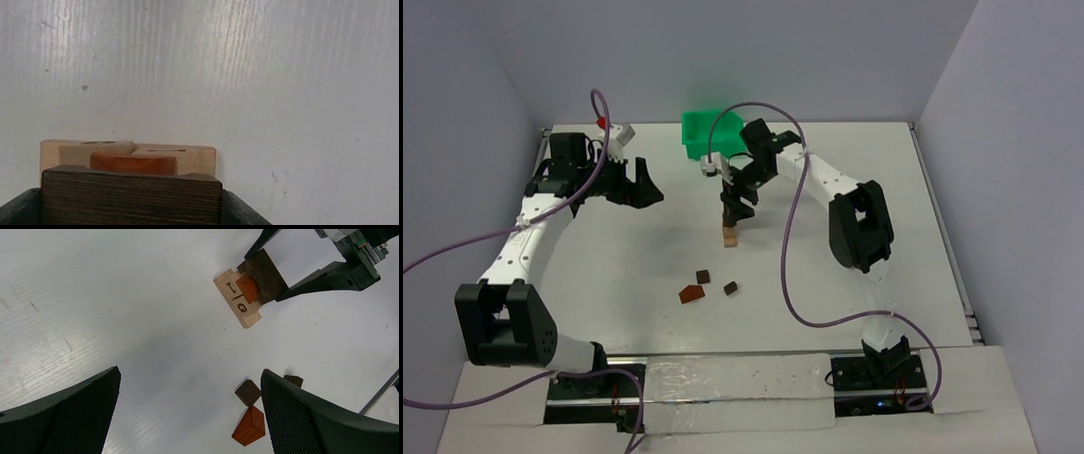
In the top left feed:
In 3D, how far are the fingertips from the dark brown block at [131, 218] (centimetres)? 1.4
